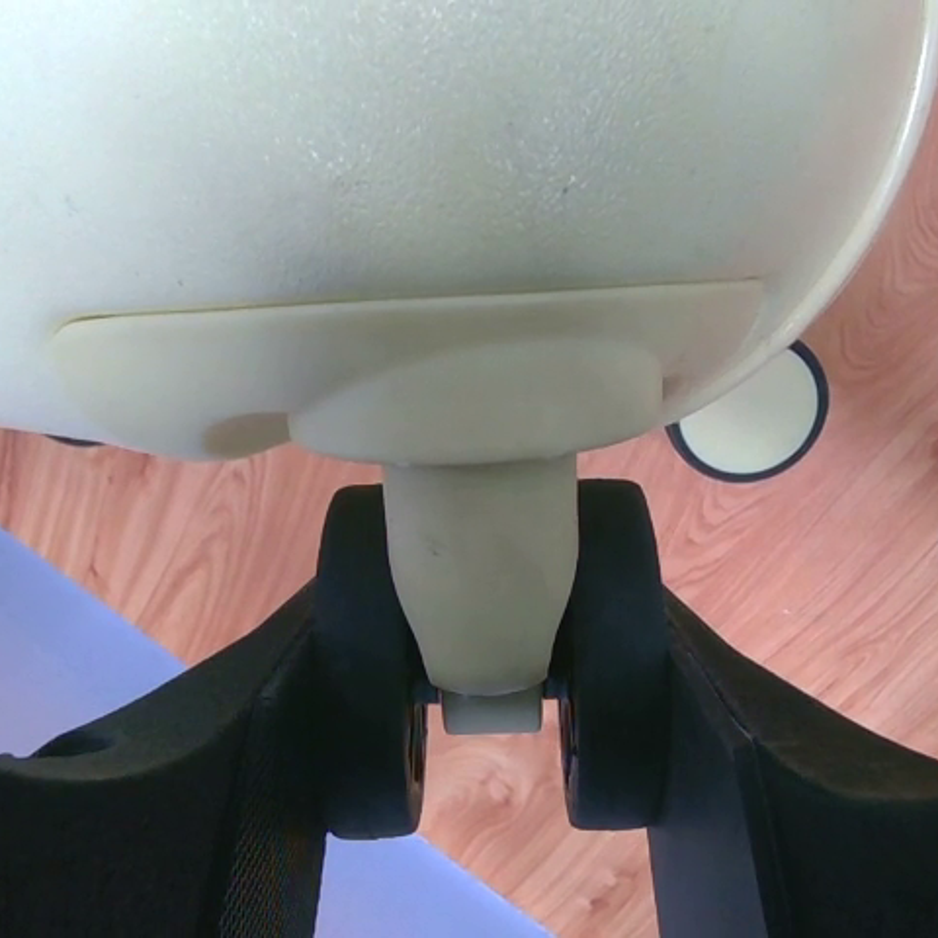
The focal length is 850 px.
Operator: Figure out the length of the caster wheel at (362, 634).
Robot: roughly 4.7 cm
Operator: Grasp planning: width of the caster wheel at (362, 634)?
Robot: roughly 1.3 cm
Operator: What's the range from the camera to the caster wheel at (362, 634)?
Robot: roughly 10.7 cm
